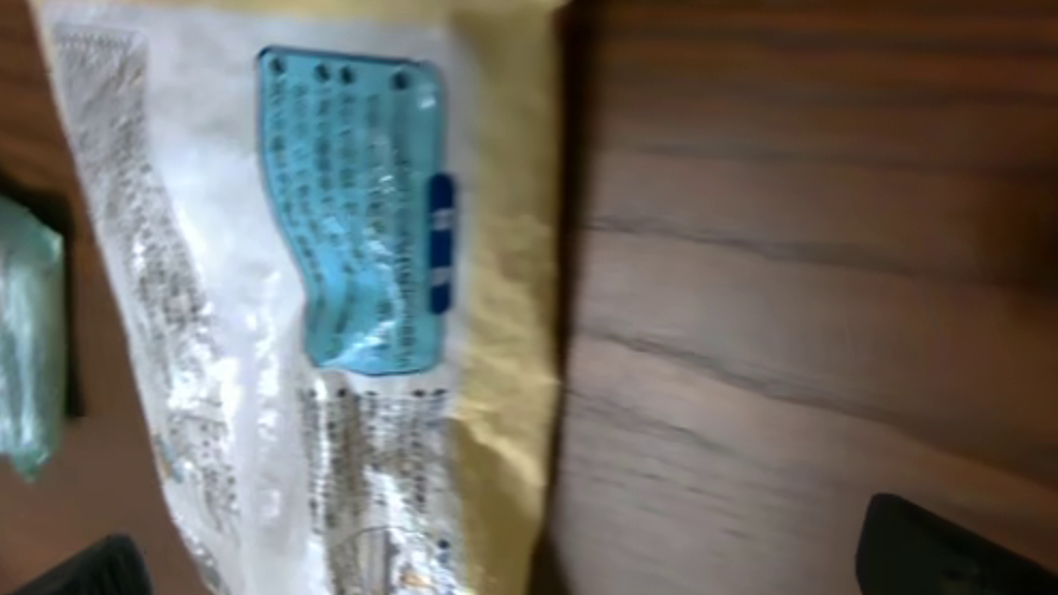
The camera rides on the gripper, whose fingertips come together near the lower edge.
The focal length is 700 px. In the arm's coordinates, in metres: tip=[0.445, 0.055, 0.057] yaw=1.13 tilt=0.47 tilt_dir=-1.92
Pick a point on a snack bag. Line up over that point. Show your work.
Snack bag: at (308, 108)
Going straight down, the gripper lands at: (626, 354)
Gap right in the image ≈ -0.044 m
Gap up in the image ≈ 0.054 m
Image right, in the arm's axes = (cos(yaw), sin(yaw)) = (cos(1.13), sin(1.13)) = (0.427, 0.904)
Image up, in the arm's axes = (-sin(yaw), cos(yaw)) = (-0.904, 0.427)
Move = gap right × image right + gap up × image up = -0.044 × (0.427, 0.904) + 0.054 × (-0.904, 0.427) = (-0.068, -0.017) m
Target = tip + move = (0.445, 0.055) + (-0.068, -0.017) = (0.377, 0.038) m
Length of the move = √((-0.068)² + (-0.017)²) = 0.070 m
Lined up to begin with (within 0.02 m)? 0.070 ≥ 0.02, so no
